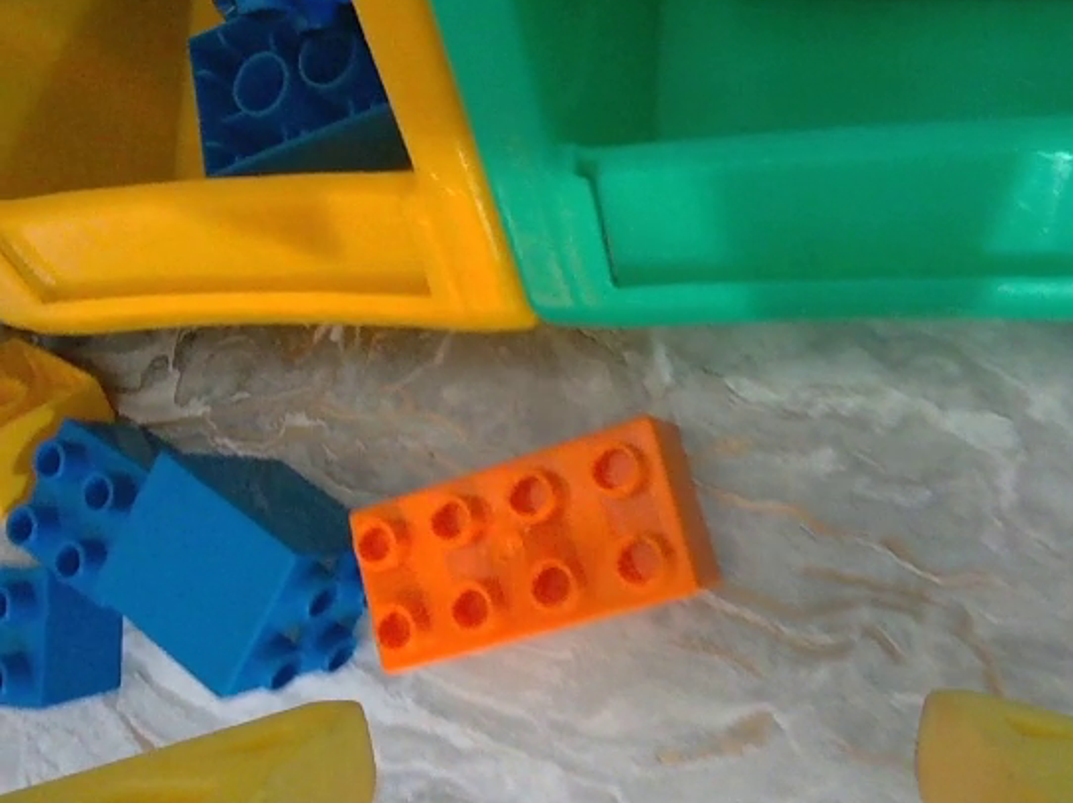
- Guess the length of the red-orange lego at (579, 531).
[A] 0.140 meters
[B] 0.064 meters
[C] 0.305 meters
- [B]
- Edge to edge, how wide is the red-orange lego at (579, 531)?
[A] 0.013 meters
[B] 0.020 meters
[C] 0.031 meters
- [C]
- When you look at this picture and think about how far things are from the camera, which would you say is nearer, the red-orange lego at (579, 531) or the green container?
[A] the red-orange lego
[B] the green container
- [B]
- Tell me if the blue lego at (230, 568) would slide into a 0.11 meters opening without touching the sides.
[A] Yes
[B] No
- [A]
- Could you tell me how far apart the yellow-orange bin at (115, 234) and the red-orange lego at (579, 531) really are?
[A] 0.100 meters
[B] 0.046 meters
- [A]
